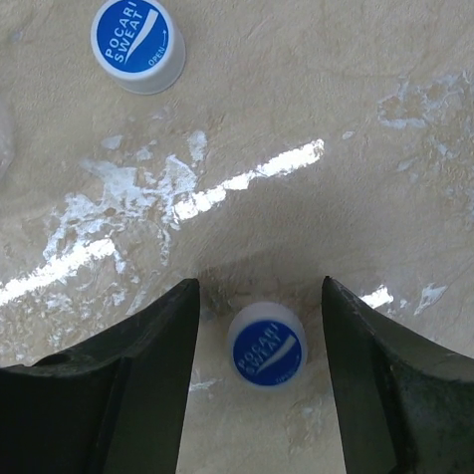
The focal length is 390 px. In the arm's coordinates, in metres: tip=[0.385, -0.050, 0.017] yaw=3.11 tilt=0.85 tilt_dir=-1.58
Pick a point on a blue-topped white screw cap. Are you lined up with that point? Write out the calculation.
Blue-topped white screw cap: pixel (136, 38)
Spot straight below the gripper: (259, 286)
Offset right in the image: about -0.041 m
Offset up in the image: about 0.088 m
Image right, in the arm's axes = (cos(yaw), sin(yaw)) = (cos(3.11), sin(3.11)) = (-1.000, 0.032)
Image up, in the arm's axes = (-sin(yaw), cos(yaw)) = (-0.032, -1.000)
Move = offset right * image right + offset up * image up = -0.041 * (-1.000, 0.032) + 0.088 * (-0.032, -1.000) = (0.038, -0.089) m
Target = tip + move = (0.385, -0.050) + (0.038, -0.089) = (0.423, -0.139) m
Distance to move = sqrt(0.038^2 + (-0.089)^2) = 0.097 m
Lined up (within 0.02 m)? 0.097 >= 0.02, so no
